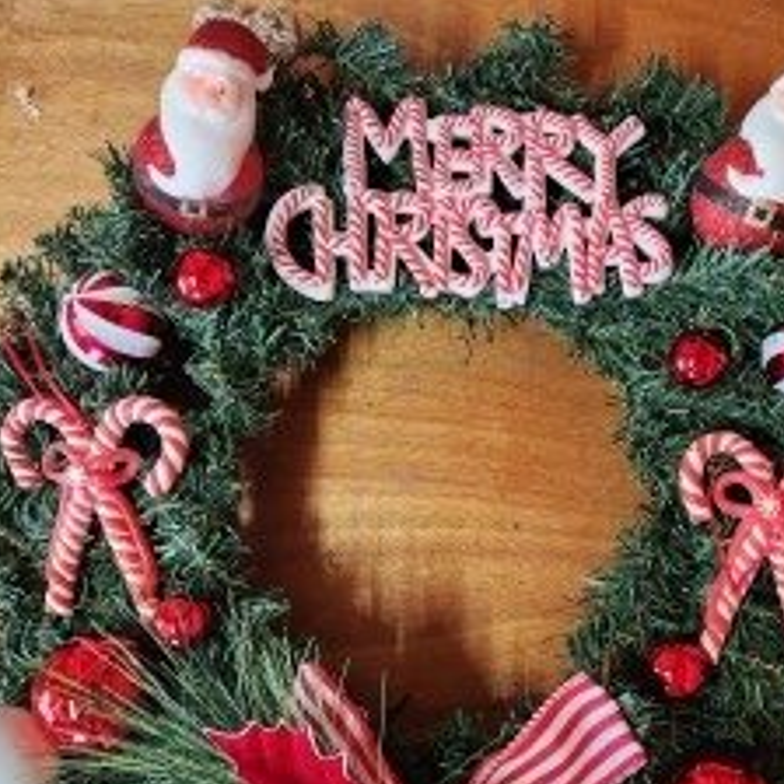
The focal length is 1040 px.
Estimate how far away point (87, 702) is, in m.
0.574
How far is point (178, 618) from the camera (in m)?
0.593
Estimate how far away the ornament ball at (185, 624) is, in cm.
60.9
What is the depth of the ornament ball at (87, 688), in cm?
60.5
